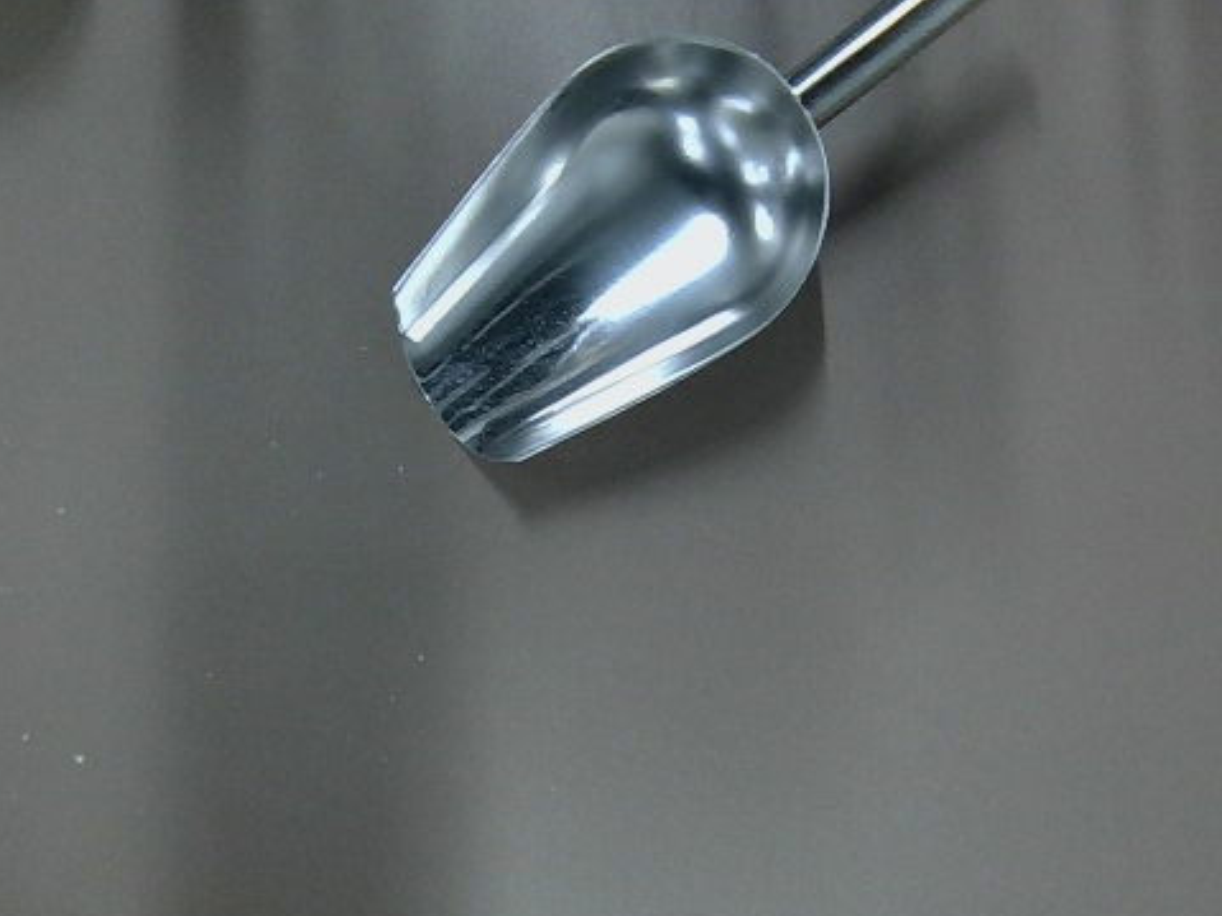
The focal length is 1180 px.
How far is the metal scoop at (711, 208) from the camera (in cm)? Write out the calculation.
Real size ≈ 9.4 cm
Edge pixels: (575, 72), (797, 294)
Apparent size = √((797 - 575)² + (294 - 72)²) = 314 px
Distance from the camera = focal length · real size / apparent size = 1180 · 9.4 / 314 = 35.3 cm
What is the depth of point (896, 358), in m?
0.387
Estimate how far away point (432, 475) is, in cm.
39.0
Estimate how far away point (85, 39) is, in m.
0.397
